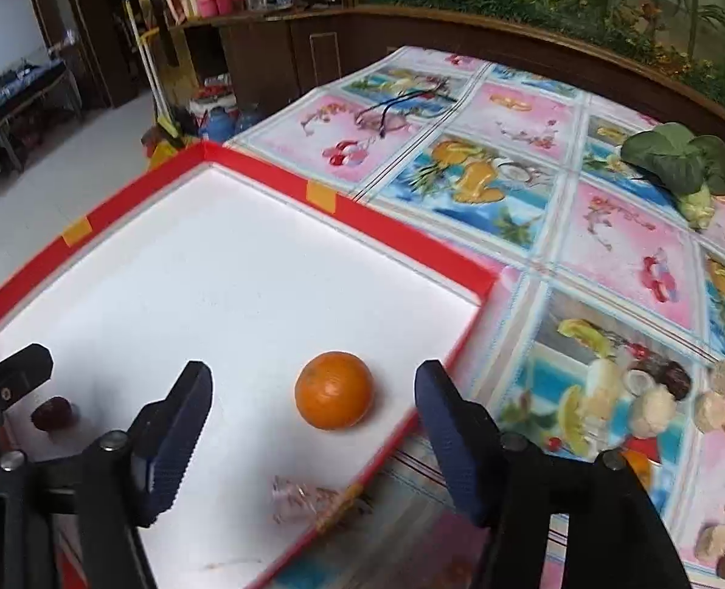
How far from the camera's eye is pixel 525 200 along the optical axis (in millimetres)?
276

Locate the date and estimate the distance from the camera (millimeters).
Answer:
(53, 414), 143 millimeters

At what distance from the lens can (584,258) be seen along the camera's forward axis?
23.5 centimetres

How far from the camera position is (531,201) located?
275 mm

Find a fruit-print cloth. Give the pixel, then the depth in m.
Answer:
[620,237], 0.247 m

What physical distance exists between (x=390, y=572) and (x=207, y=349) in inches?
5.73

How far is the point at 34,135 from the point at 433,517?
421.4cm

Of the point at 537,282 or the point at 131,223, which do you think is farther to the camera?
the point at 131,223

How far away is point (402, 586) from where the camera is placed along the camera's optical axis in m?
0.122

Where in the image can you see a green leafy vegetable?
(681,165)

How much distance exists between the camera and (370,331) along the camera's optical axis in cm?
19.8

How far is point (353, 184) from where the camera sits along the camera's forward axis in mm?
293

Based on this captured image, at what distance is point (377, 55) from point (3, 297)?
1.370 metres

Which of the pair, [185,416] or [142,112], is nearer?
[185,416]

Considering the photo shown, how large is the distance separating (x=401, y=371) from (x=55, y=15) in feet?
16.639

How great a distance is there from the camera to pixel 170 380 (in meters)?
0.175

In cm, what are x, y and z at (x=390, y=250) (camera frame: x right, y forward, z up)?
(1.7, 22.8, 2.7)

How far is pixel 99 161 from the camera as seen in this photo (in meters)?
1.953

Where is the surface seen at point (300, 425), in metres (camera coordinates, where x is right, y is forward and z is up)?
(-0.027, 0.165, -0.061)

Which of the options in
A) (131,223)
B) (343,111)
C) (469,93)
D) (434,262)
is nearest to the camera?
(434,262)
